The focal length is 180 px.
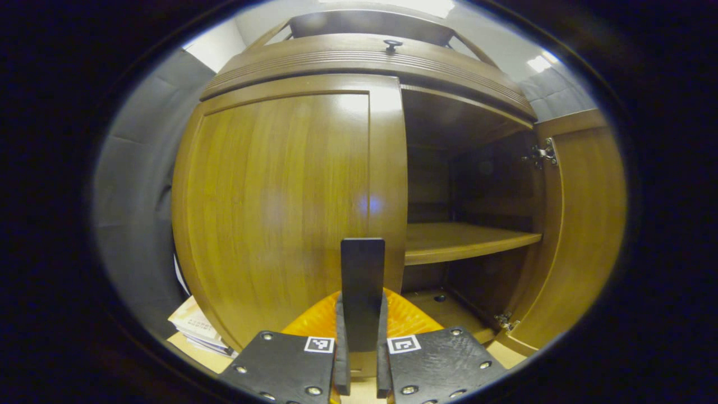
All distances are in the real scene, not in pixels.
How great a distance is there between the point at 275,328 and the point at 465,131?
49.6 centimetres

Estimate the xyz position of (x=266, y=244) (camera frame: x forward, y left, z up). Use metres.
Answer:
(0.158, 0.091, -0.045)

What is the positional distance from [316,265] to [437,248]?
17.0cm

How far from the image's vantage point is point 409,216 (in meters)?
0.54

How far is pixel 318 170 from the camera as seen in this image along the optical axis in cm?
16.0

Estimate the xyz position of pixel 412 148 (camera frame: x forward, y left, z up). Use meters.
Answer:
(0.527, -0.174, 0.205)

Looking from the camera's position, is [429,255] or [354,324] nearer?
[354,324]

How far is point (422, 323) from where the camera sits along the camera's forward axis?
81 mm

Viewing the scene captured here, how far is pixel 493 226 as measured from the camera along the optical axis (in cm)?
34.1

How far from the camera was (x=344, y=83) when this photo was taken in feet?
0.52

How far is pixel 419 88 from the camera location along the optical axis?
0.18m

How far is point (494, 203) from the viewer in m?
0.35

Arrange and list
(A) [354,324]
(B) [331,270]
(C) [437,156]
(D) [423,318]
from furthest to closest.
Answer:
(C) [437,156]
(B) [331,270]
(A) [354,324]
(D) [423,318]

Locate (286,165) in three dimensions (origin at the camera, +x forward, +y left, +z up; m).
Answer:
(0.158, 0.068, 0.043)

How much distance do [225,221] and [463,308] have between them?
2.041 ft

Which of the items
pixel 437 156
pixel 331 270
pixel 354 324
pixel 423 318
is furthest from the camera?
pixel 437 156

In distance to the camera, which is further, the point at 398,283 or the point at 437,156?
the point at 437,156

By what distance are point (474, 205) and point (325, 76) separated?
1.612 ft

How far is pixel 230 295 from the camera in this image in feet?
0.51

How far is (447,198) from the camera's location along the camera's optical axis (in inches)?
21.44

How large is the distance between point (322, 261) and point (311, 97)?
194mm

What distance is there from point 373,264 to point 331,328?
2.47 inches
